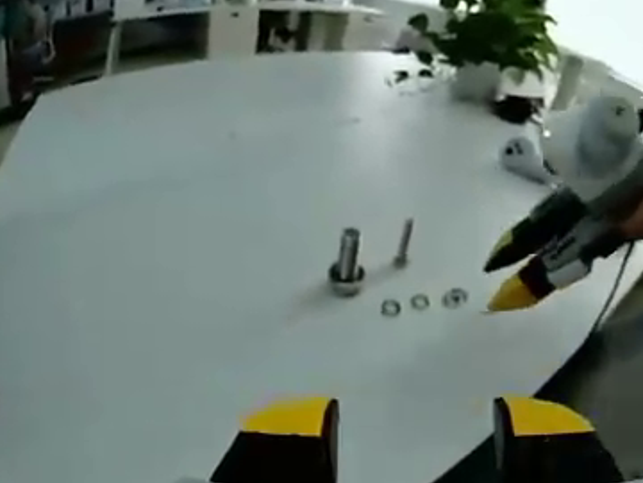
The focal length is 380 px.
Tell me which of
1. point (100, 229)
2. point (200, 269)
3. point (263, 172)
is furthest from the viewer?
point (263, 172)

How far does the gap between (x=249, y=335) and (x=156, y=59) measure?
16.523ft

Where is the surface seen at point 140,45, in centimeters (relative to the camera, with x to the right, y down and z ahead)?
(-283.3, -275.0, 460.2)

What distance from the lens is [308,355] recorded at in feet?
1.069

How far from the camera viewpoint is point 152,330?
334mm

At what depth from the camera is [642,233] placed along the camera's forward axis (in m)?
0.206

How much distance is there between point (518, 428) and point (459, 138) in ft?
2.461

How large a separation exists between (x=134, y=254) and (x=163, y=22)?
18.537 ft

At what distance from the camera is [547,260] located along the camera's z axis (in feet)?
0.861

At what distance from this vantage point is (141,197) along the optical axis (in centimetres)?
49.6

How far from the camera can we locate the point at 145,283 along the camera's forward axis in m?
0.377

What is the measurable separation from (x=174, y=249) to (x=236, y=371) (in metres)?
0.179

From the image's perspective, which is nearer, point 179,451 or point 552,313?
point 179,451

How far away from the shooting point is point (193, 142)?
63.1cm

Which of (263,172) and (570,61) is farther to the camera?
(570,61)

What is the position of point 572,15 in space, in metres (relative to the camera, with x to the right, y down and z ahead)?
(1.640, -1.605, 1.860)

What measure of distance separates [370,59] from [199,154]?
914 mm

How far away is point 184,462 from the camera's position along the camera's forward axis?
0.241m

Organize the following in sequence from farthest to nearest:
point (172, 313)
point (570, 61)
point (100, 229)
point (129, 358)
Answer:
point (570, 61) > point (100, 229) > point (172, 313) > point (129, 358)

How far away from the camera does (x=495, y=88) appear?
0.943 meters

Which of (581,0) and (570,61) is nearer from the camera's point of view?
(570,61)

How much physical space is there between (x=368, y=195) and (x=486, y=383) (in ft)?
1.012

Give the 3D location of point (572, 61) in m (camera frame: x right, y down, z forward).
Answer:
(0.780, -0.595, 0.930)
